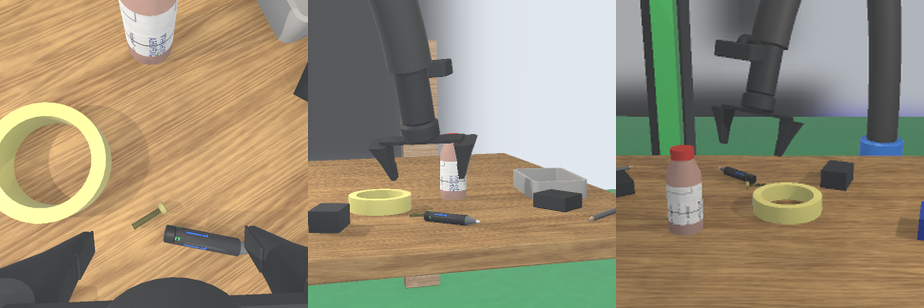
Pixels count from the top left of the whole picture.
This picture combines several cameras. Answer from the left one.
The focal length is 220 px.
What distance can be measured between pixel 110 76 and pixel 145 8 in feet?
0.275

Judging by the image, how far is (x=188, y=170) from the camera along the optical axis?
0.207 m

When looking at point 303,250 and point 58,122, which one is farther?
point 58,122

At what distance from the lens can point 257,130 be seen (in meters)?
0.210

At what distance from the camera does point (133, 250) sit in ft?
0.652

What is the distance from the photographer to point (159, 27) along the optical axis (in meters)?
0.168

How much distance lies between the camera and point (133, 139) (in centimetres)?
21.1

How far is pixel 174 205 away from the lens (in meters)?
0.203

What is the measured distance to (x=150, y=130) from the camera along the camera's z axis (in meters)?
0.212

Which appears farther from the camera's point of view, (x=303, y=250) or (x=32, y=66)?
(x=32, y=66)

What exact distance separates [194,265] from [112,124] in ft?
0.501

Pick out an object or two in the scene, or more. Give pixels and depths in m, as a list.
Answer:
- marker (203,241): 0.184 m
- bolt (150,215): 0.194 m

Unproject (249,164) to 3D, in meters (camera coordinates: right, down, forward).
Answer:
(0.095, 0.011, 0.207)

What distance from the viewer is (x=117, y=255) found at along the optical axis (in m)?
0.198

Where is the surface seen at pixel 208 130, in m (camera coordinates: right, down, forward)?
(0.055, -0.023, 0.211)

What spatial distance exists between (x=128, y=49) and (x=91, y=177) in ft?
0.437

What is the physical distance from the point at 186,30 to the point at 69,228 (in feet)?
0.742

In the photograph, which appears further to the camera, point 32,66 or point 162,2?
point 32,66
